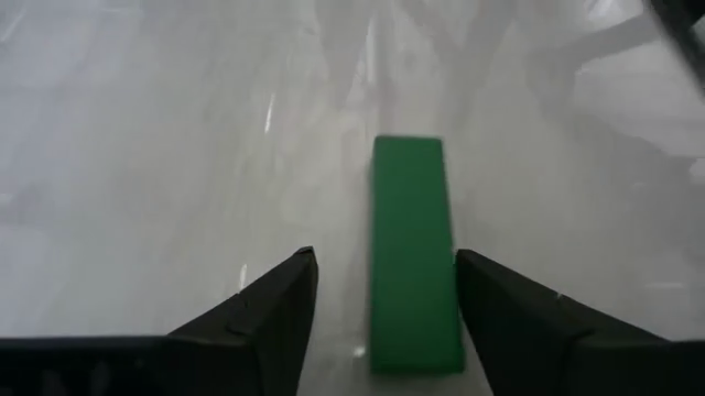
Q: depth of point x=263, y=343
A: It's about 6.1 cm away.
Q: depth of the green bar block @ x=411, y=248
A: It's about 11.0 cm away.
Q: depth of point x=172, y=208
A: It's about 12.9 cm away.
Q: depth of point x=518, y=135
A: It's about 16.1 cm away.
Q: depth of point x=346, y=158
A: It's about 14.9 cm away.
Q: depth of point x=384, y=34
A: It's about 18.3 cm away.
